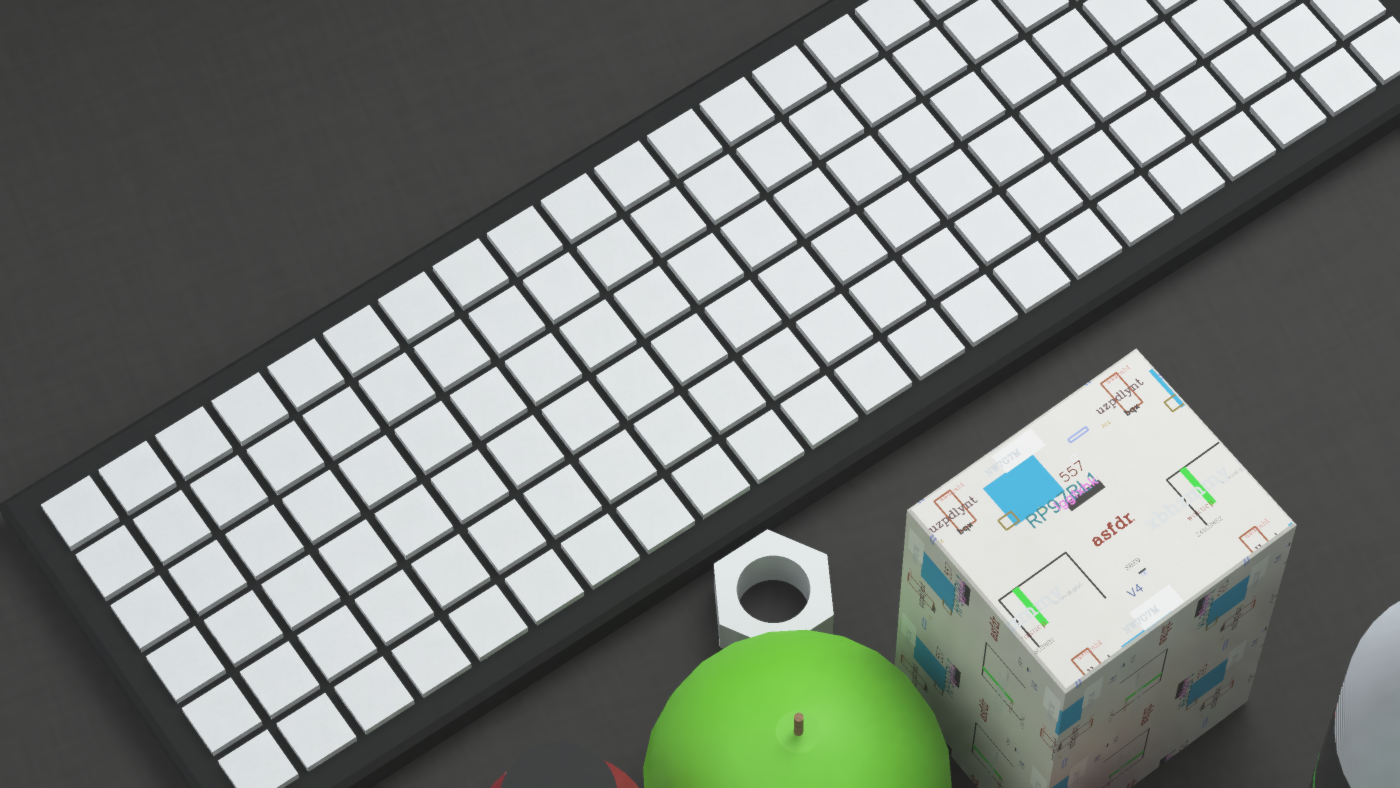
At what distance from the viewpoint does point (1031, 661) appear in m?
1.059

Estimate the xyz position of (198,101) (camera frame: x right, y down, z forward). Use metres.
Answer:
(-0.152, -0.088, 1.269)

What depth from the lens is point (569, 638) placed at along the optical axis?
1.175 m

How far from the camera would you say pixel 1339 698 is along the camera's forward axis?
1.039m

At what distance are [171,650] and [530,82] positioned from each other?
0.216 meters

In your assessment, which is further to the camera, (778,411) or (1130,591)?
(778,411)

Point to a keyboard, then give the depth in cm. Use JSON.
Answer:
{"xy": [668, 356], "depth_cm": 120.9}

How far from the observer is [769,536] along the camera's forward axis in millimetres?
1184

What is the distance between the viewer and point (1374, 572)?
119.5 cm

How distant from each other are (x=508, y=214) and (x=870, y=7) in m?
0.128

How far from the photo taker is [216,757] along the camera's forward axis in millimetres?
1159

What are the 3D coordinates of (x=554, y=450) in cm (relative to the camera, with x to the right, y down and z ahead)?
(-4.2, 1.6, 119.7)

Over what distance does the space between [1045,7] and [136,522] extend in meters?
0.313

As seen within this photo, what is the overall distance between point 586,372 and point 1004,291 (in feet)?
0.407

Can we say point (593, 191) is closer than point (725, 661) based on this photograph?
No

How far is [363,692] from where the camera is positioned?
1164 mm

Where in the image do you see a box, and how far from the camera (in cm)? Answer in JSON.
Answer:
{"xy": [1090, 590], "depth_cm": 106.3}

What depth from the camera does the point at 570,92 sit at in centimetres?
126.9

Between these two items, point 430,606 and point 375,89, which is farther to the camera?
point 375,89
